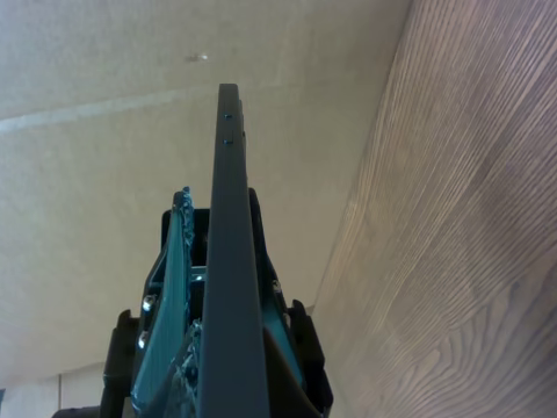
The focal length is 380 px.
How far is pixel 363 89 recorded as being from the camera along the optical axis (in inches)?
18.63

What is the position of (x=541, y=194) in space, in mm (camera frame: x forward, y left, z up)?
(324, -212, 12)

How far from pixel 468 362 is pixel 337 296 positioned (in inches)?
14.08

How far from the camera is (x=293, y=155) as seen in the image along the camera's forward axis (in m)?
0.519

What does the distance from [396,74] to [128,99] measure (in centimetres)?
30.5

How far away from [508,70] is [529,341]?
24.6 cm

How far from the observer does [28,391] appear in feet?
3.017

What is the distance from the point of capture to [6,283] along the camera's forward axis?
524mm

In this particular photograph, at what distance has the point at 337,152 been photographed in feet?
1.791

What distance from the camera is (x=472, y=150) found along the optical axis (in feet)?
1.234

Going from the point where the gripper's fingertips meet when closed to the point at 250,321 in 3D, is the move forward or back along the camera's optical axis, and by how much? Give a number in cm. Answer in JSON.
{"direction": "back", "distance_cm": 2.1}

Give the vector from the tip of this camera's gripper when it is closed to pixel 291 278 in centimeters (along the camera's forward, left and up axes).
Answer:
(71.2, -3.6, -11.2)

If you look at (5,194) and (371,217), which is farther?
(371,217)

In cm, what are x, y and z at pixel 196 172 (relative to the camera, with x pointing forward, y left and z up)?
(48.1, 10.7, 4.7)

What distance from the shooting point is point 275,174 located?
537mm

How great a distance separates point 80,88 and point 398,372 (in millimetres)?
615

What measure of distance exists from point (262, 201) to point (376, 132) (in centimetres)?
18.8

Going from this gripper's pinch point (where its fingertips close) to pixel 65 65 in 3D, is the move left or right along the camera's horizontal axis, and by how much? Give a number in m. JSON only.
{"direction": "left", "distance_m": 0.186}

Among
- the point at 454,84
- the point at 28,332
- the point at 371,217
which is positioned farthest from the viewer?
the point at 28,332

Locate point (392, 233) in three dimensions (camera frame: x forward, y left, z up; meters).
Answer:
(0.546, -0.159, -0.035)

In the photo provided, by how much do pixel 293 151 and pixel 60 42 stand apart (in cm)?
29.9

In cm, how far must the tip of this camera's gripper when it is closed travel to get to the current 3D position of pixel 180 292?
4.1

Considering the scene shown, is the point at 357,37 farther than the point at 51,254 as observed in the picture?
No

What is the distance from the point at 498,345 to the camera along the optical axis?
41.1 cm

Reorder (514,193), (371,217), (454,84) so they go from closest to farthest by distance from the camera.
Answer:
(514,193) < (454,84) < (371,217)

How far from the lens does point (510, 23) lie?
31.1 cm

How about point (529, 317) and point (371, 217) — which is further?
point (371, 217)
